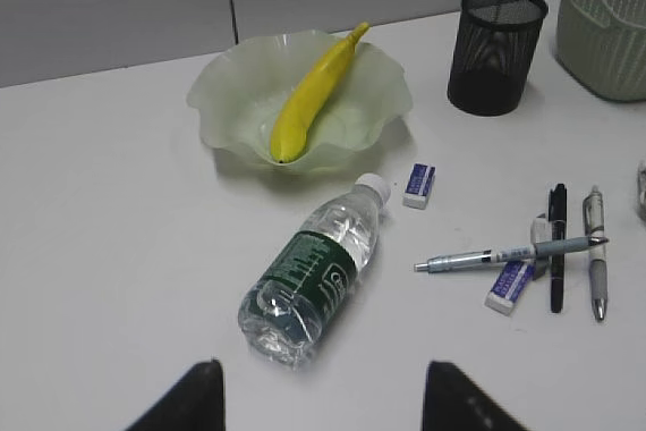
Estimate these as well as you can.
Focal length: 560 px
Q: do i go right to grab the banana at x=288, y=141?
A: no
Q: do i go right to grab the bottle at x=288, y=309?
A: no
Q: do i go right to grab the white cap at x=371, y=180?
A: yes
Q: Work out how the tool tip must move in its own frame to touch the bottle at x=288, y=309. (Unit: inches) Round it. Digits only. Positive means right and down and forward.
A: (-1, 4, 9)
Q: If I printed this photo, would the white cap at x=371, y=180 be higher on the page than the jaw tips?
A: yes
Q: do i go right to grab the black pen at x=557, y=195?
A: yes
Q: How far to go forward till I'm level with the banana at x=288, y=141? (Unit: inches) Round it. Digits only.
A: 16
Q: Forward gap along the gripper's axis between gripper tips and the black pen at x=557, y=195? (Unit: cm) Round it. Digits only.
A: 38
